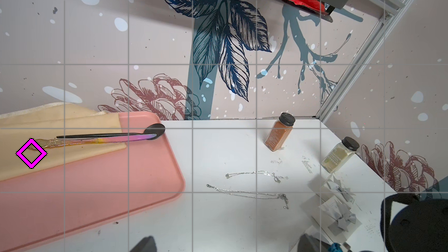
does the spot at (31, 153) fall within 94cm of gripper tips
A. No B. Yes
B. Yes
